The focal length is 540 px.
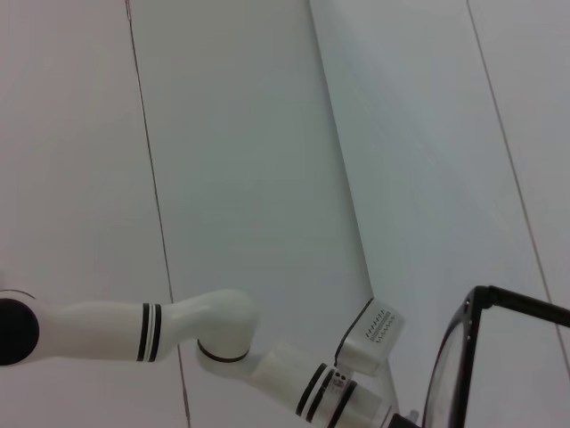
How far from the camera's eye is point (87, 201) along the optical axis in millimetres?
887

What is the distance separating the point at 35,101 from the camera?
0.885 meters

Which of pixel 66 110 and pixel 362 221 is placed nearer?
pixel 66 110

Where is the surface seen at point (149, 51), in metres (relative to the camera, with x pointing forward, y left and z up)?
(0.976, 0.255, 0.296)

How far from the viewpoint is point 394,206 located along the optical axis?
977mm

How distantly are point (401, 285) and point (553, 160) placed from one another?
385 millimetres

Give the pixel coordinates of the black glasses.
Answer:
(463,357)

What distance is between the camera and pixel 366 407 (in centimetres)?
51.3

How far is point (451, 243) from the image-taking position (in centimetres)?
85.2

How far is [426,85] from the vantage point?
0.875 m

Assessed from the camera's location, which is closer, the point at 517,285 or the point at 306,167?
the point at 517,285

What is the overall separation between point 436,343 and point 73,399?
0.582m

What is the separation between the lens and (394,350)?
1.018 meters

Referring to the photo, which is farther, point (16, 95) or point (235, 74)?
point (235, 74)

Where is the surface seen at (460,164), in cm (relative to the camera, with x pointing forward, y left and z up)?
(82.2, -25.6, 7.8)

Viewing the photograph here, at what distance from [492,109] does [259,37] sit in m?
0.509

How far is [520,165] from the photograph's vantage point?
0.721m

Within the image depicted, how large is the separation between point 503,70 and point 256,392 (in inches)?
25.33
